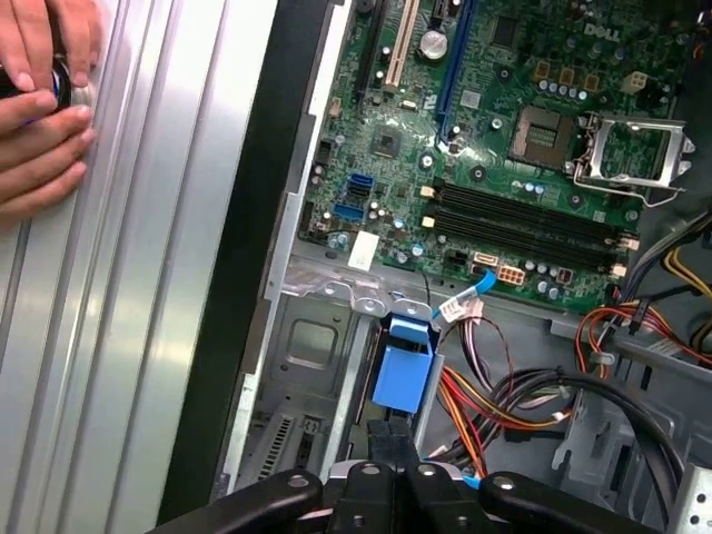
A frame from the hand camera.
> I'd like to know the distance between the spot at <345, 295> and the spot at <129, 250>. Give it in millimetres. No need to be exact.
About 239 mm.
> Tell me how far into the scene the spot at <387, 326> sits, measured from the camera. Give it in millimetres. No need to be exact.
About 195 mm.
> how far away is the spot at <470, 89> from the camera in this shot
Give it in millimetres. No need to be exact.
About 323 mm.
